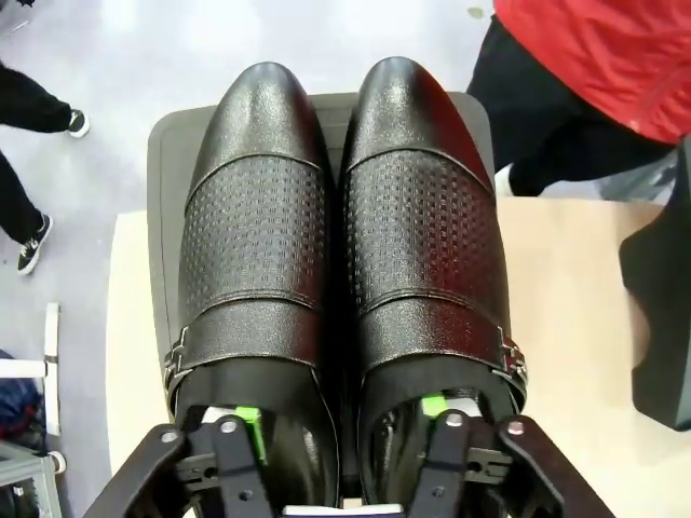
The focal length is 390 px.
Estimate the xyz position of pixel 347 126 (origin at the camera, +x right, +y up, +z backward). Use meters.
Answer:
(0.001, 0.081, -0.220)

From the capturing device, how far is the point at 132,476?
86 mm

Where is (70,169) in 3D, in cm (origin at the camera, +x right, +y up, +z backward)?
(-120.1, 41.6, -138.7)

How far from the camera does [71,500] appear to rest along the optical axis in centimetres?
110.1

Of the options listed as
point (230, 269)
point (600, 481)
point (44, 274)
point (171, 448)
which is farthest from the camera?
point (44, 274)

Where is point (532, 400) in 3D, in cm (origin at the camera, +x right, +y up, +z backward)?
(15.9, -11.5, -29.1)

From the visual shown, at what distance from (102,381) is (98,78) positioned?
139.9 centimetres

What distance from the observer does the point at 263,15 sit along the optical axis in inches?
59.56

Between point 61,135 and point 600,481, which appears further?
point 61,135

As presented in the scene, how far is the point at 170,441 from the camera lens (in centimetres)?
9.8

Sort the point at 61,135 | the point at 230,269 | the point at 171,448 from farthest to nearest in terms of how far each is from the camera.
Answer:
the point at 61,135 > the point at 230,269 > the point at 171,448

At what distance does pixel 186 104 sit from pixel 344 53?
2.241 feet

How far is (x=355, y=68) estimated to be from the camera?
1.43 metres

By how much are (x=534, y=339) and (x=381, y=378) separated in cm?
23.1

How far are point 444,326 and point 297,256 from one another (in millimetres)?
62

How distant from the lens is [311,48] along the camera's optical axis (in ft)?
4.78

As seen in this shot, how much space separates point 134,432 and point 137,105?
1.59 m

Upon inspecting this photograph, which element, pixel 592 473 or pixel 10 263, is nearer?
pixel 592 473

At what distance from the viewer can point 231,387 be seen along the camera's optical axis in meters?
0.12

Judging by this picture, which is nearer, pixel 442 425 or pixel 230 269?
pixel 442 425

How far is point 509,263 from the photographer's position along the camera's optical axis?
1.047 ft

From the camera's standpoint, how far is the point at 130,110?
1.43 metres

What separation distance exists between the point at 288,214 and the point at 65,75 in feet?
7.25
